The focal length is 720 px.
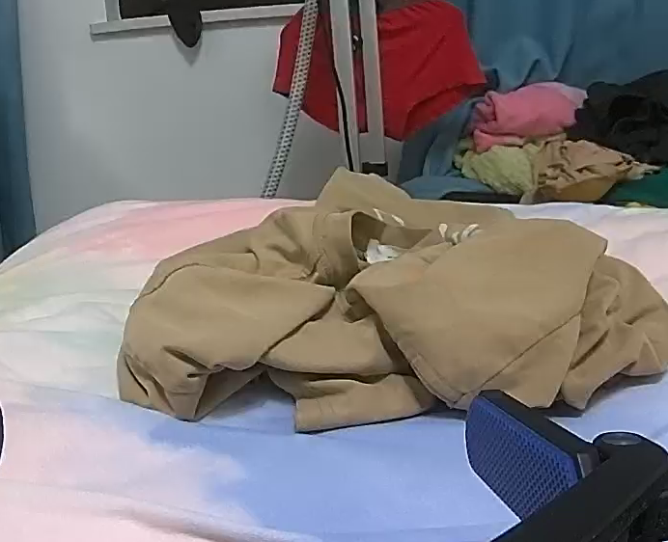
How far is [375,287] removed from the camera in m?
0.40

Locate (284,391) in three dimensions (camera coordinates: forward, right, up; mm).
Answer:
(393, -26, -66)

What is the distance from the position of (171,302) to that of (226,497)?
13.3 cm

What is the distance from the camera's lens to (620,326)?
1.286 ft

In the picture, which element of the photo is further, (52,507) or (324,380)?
(324,380)

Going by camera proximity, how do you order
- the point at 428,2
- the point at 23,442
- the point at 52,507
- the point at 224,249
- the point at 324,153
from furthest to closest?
1. the point at 324,153
2. the point at 428,2
3. the point at 224,249
4. the point at 23,442
5. the point at 52,507

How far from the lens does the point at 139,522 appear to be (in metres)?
0.29

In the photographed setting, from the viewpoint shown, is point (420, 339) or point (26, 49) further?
point (26, 49)

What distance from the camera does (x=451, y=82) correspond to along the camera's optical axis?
4.468 ft

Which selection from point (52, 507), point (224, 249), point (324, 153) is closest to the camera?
point (52, 507)

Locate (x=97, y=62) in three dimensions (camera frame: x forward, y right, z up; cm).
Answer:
(175.3, -60.6, 54.3)

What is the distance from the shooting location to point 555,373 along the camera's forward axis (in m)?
0.35

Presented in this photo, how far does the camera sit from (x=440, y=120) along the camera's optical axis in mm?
1504

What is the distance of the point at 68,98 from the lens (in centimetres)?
178.5

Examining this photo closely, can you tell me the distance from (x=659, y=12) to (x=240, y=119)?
1093mm

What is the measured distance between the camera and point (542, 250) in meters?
0.41

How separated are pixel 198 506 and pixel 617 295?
0.28 m

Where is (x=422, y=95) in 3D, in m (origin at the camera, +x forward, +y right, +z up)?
(1.371, 0.176, 0.336)

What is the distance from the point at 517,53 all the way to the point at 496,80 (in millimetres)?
98

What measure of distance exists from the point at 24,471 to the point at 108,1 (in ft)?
5.43

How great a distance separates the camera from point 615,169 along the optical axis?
4.137 feet

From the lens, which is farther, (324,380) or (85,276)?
(85,276)

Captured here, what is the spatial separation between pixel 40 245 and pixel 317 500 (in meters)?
0.45
